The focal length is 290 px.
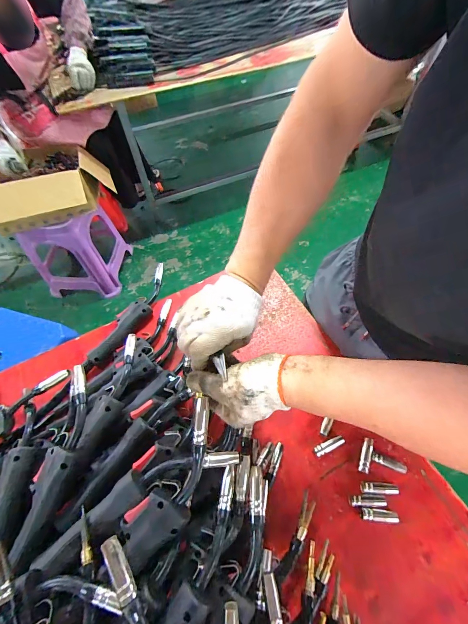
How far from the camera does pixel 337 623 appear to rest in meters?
0.37

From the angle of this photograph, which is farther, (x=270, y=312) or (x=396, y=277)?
(x=270, y=312)

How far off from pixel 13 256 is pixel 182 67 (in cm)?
144.3

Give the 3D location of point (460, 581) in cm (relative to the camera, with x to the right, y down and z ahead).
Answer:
(30.8, 36.8, 39.0)

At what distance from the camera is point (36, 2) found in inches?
40.56

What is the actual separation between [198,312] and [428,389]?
0.848ft

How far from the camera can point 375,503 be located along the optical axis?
0.43 meters

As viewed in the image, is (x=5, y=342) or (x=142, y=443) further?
(x=5, y=342)

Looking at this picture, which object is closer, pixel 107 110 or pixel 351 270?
pixel 351 270

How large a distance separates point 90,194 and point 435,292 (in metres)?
1.29

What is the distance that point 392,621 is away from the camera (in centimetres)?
37.6

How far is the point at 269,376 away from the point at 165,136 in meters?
2.40

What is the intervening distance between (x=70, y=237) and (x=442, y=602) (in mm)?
1532

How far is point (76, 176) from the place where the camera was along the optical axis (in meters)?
1.08

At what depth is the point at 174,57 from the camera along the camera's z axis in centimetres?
125.6

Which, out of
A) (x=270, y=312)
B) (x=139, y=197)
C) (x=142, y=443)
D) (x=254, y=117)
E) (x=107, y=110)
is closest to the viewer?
(x=142, y=443)

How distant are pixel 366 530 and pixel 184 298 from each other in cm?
51.9

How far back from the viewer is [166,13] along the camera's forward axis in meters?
1.51

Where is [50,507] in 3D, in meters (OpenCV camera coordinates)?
(-0.234, 0.249, 0.366)

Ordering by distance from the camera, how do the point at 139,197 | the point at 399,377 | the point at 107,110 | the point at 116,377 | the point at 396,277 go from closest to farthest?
1. the point at 399,377
2. the point at 396,277
3. the point at 116,377
4. the point at 107,110
5. the point at 139,197

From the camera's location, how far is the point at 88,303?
1.49 meters

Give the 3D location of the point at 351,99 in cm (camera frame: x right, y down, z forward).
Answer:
(11.8, -21.3, 28.7)

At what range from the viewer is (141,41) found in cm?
119.3
